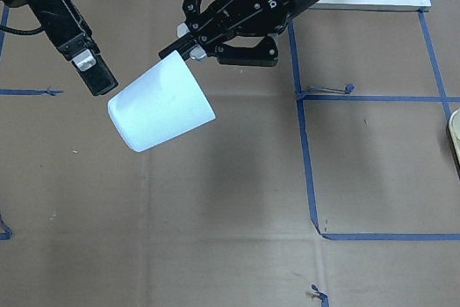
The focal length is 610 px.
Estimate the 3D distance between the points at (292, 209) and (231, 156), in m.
0.122
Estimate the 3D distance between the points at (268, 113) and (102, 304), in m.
0.384
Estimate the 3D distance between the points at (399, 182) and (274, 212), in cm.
19.9
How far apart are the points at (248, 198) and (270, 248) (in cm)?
8.0
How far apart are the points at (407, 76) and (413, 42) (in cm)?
7.4
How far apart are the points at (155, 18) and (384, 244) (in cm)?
52.3
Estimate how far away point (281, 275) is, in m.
0.835
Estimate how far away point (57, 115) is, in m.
0.945
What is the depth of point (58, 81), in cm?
97.7
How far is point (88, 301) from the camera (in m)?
0.803
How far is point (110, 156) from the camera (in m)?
0.912
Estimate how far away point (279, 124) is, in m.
0.952
